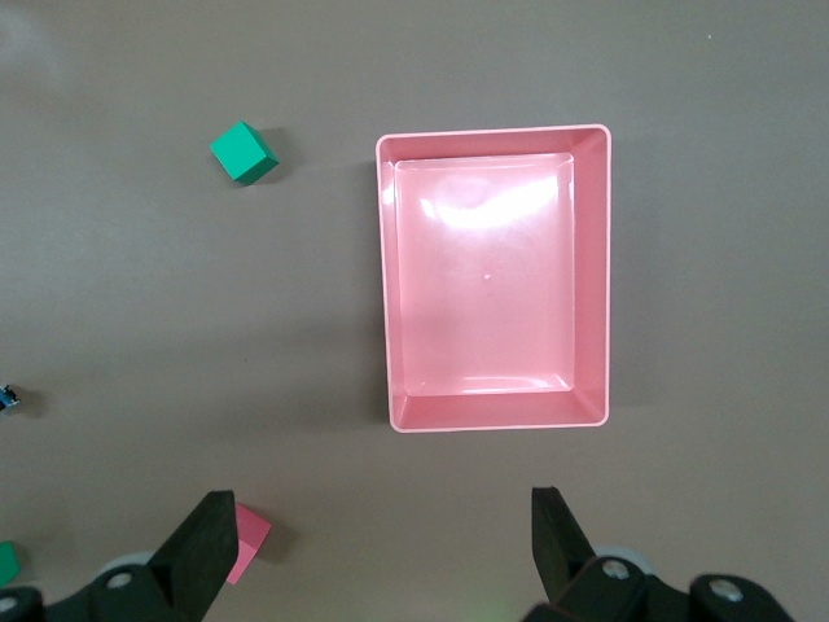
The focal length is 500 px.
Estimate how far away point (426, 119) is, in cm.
60.5
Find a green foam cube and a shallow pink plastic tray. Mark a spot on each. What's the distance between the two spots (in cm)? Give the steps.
Green foam cube: pixel (242, 152), depth ≈ 57.0 cm
Shallow pink plastic tray: pixel (496, 217), depth ≈ 61.8 cm
Offset in the image plane ≈ 30.4 cm
Depth offset = 61.8 - 57.0 = 4.8 cm
Straight-line distance = √(offset in the image plane² + depth offset²) = √(30.4² + 4.8²) = 30.8 cm
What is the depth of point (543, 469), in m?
0.666
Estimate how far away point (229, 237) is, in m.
0.636
